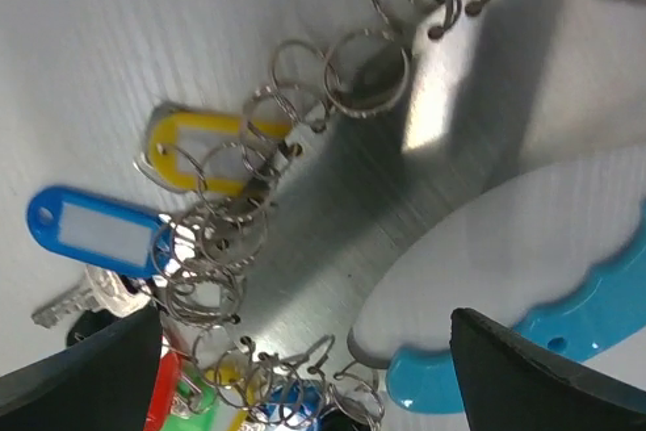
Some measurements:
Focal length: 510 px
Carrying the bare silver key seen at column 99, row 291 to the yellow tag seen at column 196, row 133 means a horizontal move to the right in the frame.
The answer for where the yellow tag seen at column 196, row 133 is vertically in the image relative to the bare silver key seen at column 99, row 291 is up.
